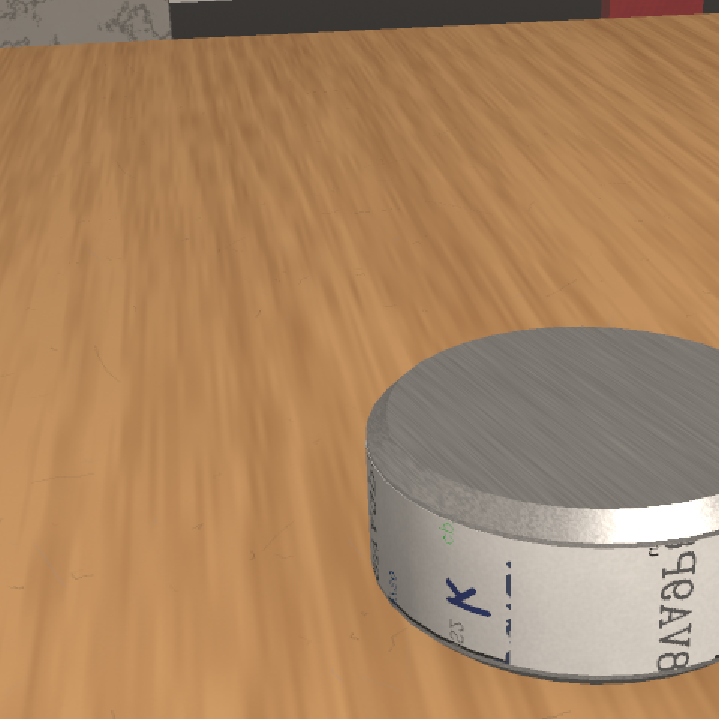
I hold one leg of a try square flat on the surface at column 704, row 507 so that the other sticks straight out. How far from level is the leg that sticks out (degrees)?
46 degrees

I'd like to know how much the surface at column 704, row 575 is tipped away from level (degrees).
90 degrees

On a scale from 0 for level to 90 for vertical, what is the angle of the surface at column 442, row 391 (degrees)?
0 degrees

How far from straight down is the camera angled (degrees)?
66 degrees

